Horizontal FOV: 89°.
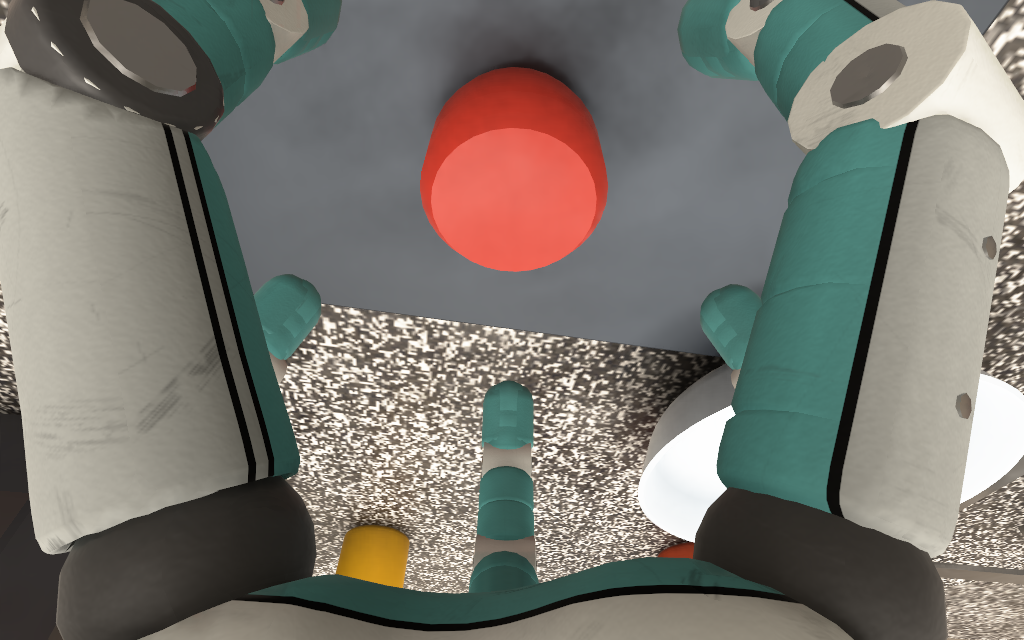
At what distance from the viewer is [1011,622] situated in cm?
58.4

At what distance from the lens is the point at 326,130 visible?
17.6cm

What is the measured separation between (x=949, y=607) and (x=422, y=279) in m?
0.680

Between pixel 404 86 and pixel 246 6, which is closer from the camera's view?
pixel 246 6

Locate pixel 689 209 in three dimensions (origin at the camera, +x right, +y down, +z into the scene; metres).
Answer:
(0.067, -0.041, 0.195)

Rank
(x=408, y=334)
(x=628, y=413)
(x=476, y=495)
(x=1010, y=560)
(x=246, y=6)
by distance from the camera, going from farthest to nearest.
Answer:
(x=1010, y=560)
(x=476, y=495)
(x=628, y=413)
(x=408, y=334)
(x=246, y=6)

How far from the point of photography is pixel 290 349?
5.79 inches

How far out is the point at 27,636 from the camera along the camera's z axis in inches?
9.60

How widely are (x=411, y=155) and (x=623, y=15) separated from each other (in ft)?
0.263

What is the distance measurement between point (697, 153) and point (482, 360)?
0.150m

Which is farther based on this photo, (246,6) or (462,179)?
(462,179)

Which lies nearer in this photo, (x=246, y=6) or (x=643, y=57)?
(x=246, y=6)

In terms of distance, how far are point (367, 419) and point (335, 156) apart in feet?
0.602

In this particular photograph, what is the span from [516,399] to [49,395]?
0.147m

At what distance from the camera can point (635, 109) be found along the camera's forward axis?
0.169 meters

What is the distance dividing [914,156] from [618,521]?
41.0 centimetres

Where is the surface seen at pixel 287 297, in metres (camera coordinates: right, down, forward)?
(-0.063, -0.006, 0.146)

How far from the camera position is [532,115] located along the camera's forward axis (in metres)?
0.136

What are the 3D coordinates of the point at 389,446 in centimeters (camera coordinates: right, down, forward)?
(-8.0, 8.3, 34.1)

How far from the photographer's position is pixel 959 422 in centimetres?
4.2

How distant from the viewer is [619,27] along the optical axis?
15.2 cm

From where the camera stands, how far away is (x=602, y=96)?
0.546 ft

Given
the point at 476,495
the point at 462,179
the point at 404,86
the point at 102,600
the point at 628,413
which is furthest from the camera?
the point at 476,495
